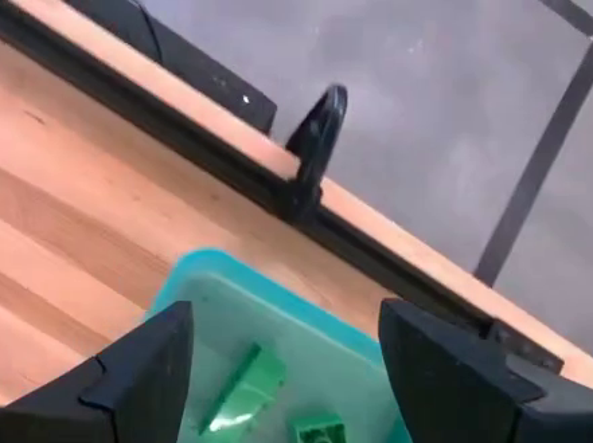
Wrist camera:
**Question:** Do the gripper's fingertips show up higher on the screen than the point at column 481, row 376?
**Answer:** Yes.

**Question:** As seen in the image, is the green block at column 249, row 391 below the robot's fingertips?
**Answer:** Yes.

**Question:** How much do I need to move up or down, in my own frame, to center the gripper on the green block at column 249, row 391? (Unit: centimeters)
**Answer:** Target offset 13.2 cm down.

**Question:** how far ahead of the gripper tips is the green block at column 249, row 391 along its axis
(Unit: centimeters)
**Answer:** Around 13.2 cm forward.

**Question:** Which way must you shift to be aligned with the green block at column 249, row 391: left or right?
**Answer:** Hmm, left.

